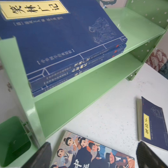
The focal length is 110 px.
In the left-right direction, the cartoon book seen at (90, 165) is displaced from the claw by 0.8 cm to the left.
The up/down move of the end effector in its own frame that lines it up with the cartoon book seen at (90, 165) is 24.2 cm down.
For the fingertips to be even with the cartoon book seen at (90, 165), the arm must advance 11.7 cm.
